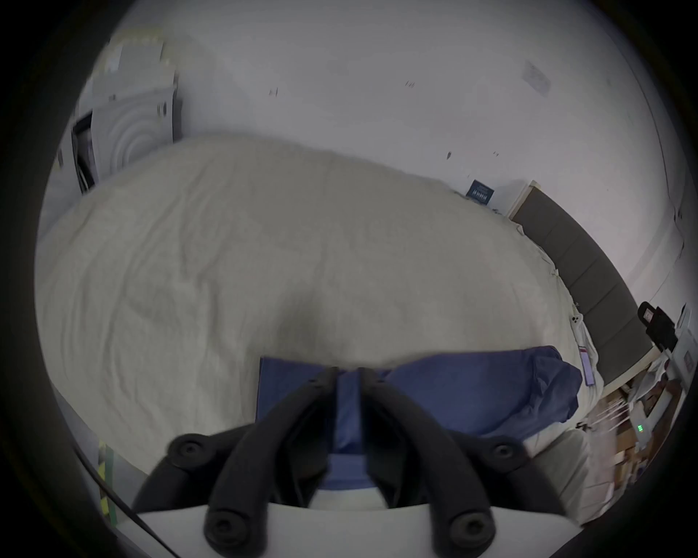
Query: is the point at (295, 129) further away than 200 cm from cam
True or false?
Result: false
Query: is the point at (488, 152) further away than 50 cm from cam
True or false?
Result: true
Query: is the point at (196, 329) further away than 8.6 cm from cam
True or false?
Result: true
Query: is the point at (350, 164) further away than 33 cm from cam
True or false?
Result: true
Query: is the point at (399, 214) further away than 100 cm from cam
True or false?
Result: false
